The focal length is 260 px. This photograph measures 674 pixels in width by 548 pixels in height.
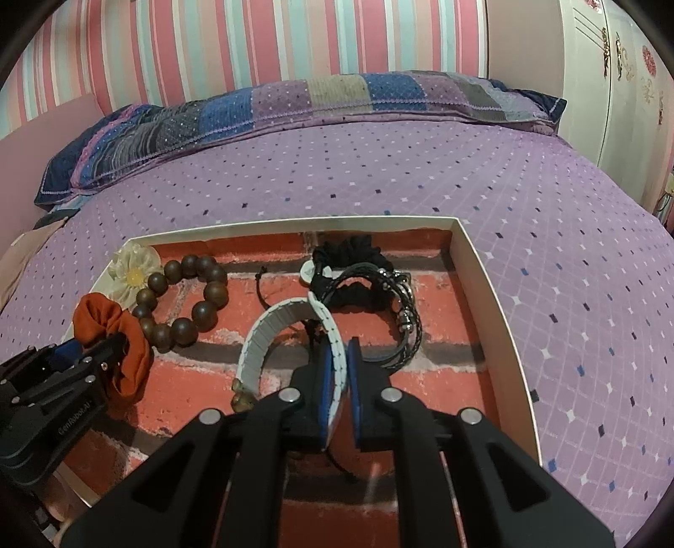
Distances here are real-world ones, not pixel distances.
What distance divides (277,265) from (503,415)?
0.648 ft

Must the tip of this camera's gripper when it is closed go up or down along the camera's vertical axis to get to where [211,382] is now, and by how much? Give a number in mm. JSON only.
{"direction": "down", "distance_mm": 31}

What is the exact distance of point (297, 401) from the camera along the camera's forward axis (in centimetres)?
7.1

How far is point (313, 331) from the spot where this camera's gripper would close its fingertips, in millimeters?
29

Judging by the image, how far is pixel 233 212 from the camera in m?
0.29

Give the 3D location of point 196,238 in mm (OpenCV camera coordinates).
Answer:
(-133, -36, 217)

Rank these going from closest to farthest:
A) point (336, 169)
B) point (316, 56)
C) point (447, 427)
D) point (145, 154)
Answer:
point (447, 427), point (336, 169), point (145, 154), point (316, 56)

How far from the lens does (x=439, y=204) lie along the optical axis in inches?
10.56

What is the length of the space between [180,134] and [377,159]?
61.3 cm

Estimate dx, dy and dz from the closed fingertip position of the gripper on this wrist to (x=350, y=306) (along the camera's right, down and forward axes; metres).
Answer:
(0.008, -0.016, 0.049)

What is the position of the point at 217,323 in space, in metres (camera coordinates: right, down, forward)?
(-0.089, 0.034, 0.175)

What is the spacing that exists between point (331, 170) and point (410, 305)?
279mm

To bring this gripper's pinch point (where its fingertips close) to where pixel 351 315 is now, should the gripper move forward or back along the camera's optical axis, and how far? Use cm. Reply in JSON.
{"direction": "forward", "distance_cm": 4.4}

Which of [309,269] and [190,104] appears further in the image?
[190,104]

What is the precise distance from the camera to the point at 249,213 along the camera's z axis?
27.9 cm

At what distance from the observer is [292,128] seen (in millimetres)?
603

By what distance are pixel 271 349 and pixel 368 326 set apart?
0.07 metres

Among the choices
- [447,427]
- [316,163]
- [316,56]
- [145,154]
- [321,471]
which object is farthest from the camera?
[316,56]

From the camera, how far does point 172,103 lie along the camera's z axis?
96.5 centimetres

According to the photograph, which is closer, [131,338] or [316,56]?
[131,338]

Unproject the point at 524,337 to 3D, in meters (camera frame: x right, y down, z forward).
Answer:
(0.134, 0.044, 0.148)

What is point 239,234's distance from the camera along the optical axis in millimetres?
213

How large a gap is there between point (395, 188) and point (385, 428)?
28.9 centimetres

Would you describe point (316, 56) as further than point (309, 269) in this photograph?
Yes

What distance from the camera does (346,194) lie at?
297 millimetres

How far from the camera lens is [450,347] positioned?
0.15 metres

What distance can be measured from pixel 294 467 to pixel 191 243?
209 mm
